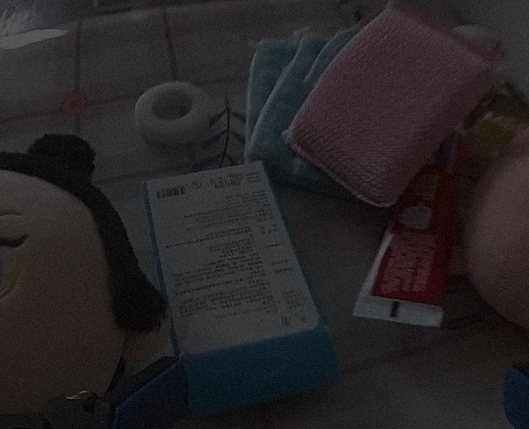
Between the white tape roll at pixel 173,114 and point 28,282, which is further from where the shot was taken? The white tape roll at pixel 173,114 is more distant.
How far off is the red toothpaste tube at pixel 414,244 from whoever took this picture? Maybe 0.240 m.
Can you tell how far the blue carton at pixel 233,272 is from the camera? Roughly 0.230 m.
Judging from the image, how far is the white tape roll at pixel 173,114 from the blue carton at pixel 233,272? Just about 0.128 m.
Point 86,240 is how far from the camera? 0.169 m or so.
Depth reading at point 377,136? Approximately 0.246 m.
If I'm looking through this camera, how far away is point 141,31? The depth is 0.365 m.
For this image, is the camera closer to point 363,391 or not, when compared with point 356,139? yes
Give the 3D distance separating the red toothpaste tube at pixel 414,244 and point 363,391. 0.075 m or so.
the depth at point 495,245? Roughly 0.214 m from the viewpoint.
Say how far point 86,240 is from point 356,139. Looks like 0.142 m.
